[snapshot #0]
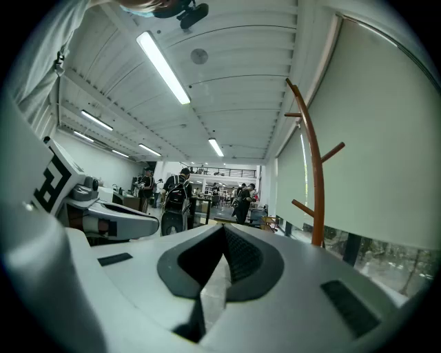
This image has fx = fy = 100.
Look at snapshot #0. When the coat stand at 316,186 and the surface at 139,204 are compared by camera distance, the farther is the surface at 139,204.
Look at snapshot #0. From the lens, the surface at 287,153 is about 2.28 m away.
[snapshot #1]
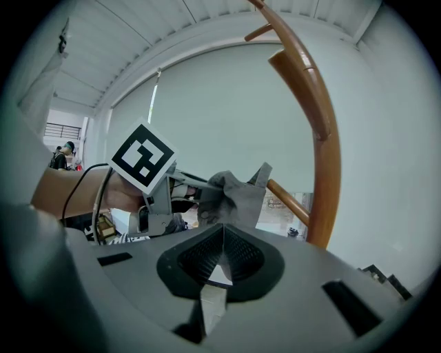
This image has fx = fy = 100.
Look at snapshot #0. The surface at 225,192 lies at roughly 5.24 m from the camera.
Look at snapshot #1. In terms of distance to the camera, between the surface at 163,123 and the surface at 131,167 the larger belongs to the surface at 163,123.
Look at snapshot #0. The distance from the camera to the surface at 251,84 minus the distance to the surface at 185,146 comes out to -2.65 m.
